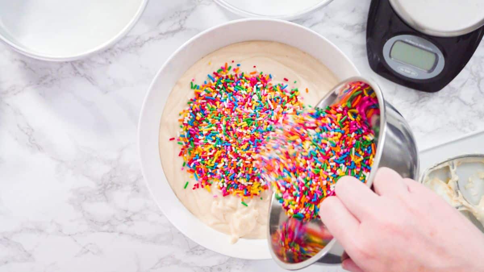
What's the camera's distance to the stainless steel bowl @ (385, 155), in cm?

53.6

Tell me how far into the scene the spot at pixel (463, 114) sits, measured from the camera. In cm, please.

74.1

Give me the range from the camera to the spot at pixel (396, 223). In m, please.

0.506

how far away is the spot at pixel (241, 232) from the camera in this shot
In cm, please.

70.3

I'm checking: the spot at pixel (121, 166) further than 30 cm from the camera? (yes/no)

yes

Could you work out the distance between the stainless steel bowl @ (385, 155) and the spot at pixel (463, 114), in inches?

9.8

